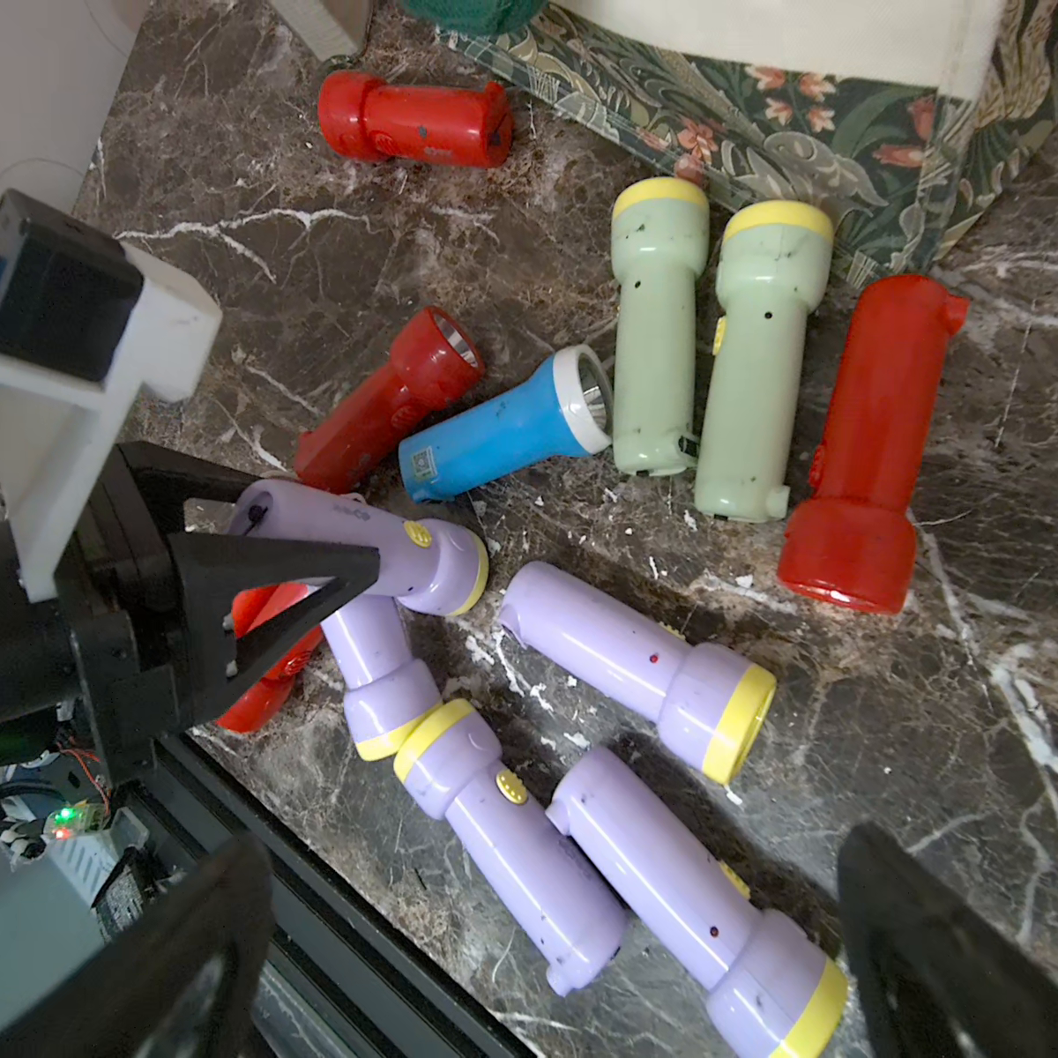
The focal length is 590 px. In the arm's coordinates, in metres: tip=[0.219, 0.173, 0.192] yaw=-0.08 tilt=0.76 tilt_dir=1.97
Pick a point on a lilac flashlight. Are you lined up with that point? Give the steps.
Lilac flashlight: pixel (699, 689)
Spot straight below the gripper: (705, 743)
Gap right in the picture ≈ -0.002 m
Gap up in the picture ≈ 0.019 m
Picture right, in the arm's axes = (cos(yaw), sin(yaw)) = (cos(-0.08), sin(-0.08)) = (0.997, -0.080)
Picture up, in the arm's axes = (-sin(yaw), cos(yaw)) = (0.080, 0.997)
Move = gap right × picture right + gap up × picture up = -0.002 × (0.997, -0.080) + 0.019 × (0.080, 0.997) = (0.000, 0.019) m
Target = tip + move = (0.219, 0.173) + (0.000, 0.019) = (0.219, 0.192) m
Length of the move = √(0.000² + 0.019²) = 0.019 m
Lined up (within 0.02 m)? 0.019 < 0.02, so yes
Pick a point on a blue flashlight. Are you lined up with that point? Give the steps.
Blue flashlight: pixel (547, 420)
Spot straight below the gripper: (705, 743)
Gap right in the picture ≈ -0.066 m
Gap up in the picture ≈ 0.128 m
Picture right, in the arm's axes = (cos(yaw), sin(yaw)) = (cos(-0.08), sin(-0.08)) = (0.997, -0.080)
Picture up, in the arm's axes = (-sin(yaw), cos(yaw)) = (0.080, 0.997)
Move = gap right × picture right + gap up × picture up = -0.066 × (0.997, -0.080) + 0.128 × (0.080, 0.997) = (-0.056, 0.133) m
Target = tip + move = (0.219, 0.173) + (-0.056, 0.133) = (0.163, 0.306) m
Length of the move = √((-0.056)² + 0.133²) = 0.144 m
Lined up (within 0.02 m)? 0.144 ≥ 0.02, so no
